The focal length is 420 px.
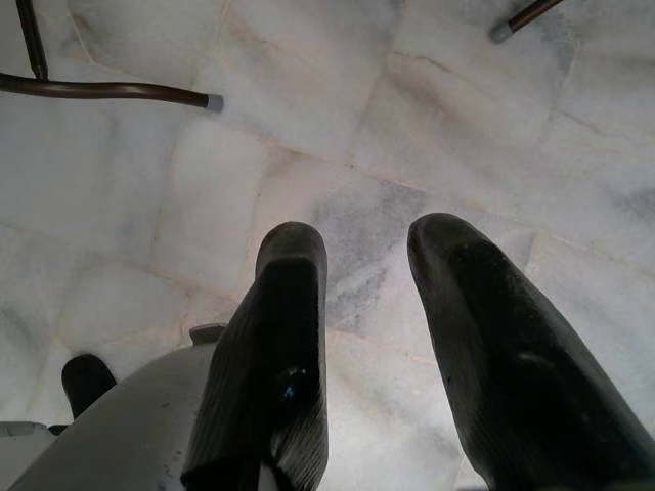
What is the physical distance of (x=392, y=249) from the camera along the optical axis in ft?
2.121

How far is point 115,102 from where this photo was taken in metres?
0.663

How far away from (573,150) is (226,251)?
573 millimetres

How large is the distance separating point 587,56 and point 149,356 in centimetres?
84.1

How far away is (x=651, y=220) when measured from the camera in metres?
0.651

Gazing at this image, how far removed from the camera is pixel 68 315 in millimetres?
646

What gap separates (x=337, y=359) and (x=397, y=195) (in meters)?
0.272

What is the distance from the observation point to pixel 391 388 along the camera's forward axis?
63.7 centimetres

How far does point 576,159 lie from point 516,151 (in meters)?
0.097

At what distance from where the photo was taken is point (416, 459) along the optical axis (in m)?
0.632

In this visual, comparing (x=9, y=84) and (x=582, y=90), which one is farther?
(x=582, y=90)

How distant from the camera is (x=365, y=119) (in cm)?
65.6

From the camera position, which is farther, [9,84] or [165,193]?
[165,193]

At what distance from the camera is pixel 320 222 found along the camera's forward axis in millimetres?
649

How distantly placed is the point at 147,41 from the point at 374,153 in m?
0.411

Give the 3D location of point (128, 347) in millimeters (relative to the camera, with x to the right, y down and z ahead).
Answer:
(-311, 164, 642)

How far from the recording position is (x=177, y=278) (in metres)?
0.647

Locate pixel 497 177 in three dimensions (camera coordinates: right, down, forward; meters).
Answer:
(0.269, -0.103, 0.652)

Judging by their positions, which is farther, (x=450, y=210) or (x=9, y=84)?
(x=450, y=210)

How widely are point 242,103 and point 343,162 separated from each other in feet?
0.616

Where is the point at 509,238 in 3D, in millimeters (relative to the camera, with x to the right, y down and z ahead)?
(285, -6, 648)
